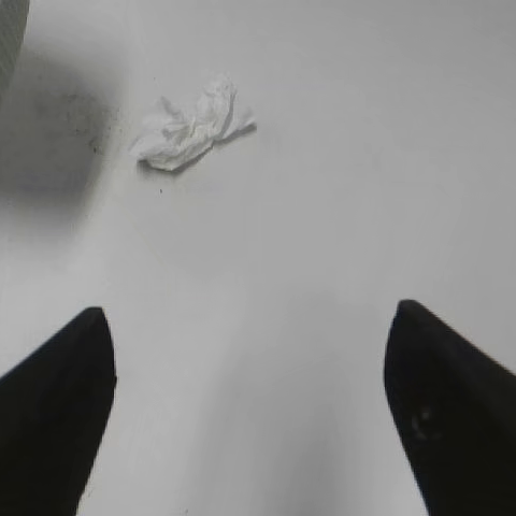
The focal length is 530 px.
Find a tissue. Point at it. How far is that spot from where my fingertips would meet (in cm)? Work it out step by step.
Where the fingertips would meet: pixel (253, 349), depth ≈ 12.1 cm
Tissue: pixel (174, 137), depth ≈ 38.1 cm
Ahead = object depth − fingertip depth = 38.1 − 12.1 = 26.0 cm
Right of the fingertips ≈ -6.0 cm
Down from the fingertips ≈ -9.9 cm
Straight-line distance = √(ahead² + right² + down²) = √(26.0² + (-6.0)² + (-9.9)²) = 28.5 cm
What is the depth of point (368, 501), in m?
0.409
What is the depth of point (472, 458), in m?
0.083
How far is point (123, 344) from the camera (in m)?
0.384
